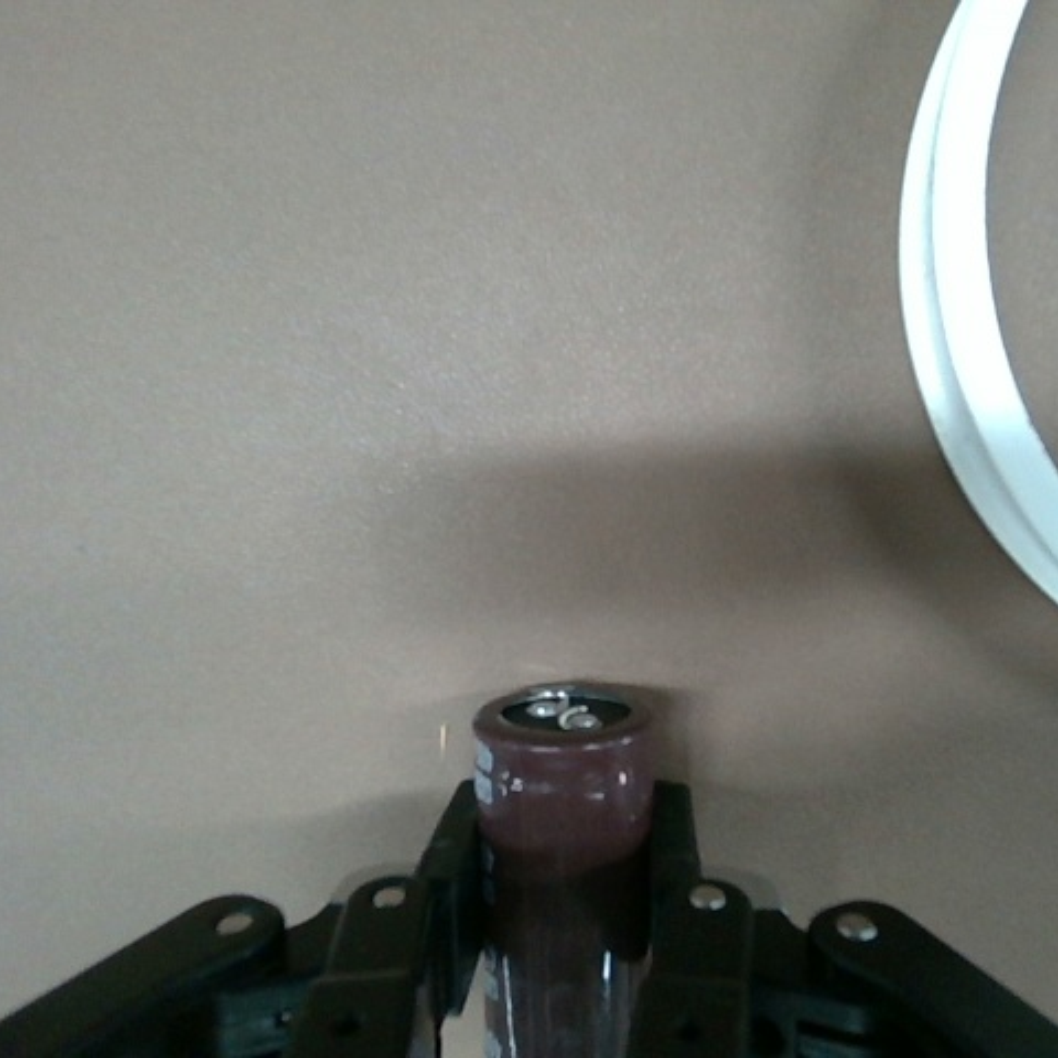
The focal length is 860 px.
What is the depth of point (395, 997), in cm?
9.0
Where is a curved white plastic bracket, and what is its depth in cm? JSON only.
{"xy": [992, 446], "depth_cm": 12.4}
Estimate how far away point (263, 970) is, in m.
0.106
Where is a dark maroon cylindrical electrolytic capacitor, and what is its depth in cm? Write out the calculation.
Pixel: (565, 750)
Edges: (488, 871), (644, 871)
Span in pixels = 644 - 488 = 156 px
Real span ≈ 2.5 cm
Depth = focal length · real span / span in pixels = 860 · 2.5 / 156 = 13.8 cm
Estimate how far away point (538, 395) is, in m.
0.153
